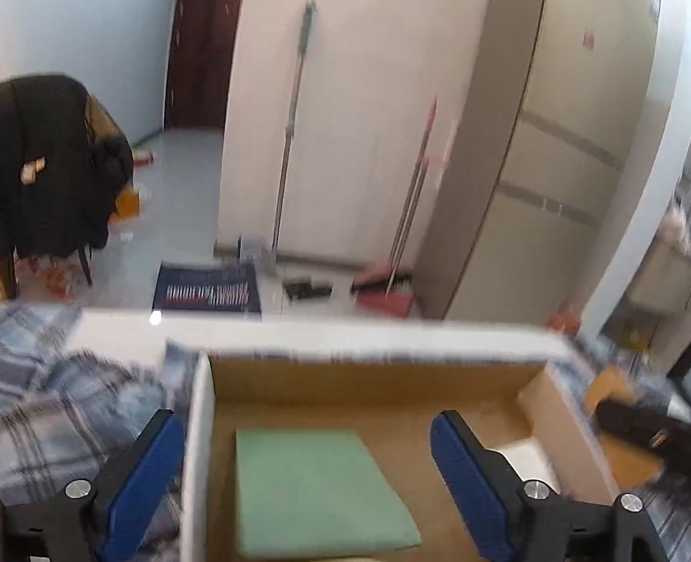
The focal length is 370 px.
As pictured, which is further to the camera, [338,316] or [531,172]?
[338,316]

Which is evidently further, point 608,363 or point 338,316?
point 338,316

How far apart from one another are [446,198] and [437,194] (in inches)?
4.31

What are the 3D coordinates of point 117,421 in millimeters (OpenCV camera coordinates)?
(-113, 69, 148)

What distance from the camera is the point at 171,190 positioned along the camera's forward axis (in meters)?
2.217

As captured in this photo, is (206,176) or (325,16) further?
(206,176)

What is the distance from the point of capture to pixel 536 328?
1.432 metres

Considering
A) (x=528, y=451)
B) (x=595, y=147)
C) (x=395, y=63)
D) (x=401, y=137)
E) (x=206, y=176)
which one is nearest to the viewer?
(x=528, y=451)

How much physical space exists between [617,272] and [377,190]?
1.197 metres

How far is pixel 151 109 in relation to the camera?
10.197 ft

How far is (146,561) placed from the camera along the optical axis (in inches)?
4.51

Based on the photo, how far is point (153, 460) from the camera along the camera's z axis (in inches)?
3.11

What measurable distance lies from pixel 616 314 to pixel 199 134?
13.334 ft

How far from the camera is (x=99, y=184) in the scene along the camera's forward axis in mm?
993

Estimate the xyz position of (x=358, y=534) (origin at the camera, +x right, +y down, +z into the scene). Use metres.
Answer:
(0.008, 0.106, 0.128)

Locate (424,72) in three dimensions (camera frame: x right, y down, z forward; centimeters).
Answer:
(33.3, -83.7, 128.2)

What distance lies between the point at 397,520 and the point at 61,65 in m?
2.626

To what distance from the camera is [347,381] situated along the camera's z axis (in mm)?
206

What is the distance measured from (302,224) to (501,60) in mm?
1081

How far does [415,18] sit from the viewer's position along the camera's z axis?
115.8cm

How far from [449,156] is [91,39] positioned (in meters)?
2.450

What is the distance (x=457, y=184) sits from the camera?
1374mm

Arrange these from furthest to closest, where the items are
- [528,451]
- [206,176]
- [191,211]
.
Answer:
[206,176] > [191,211] > [528,451]
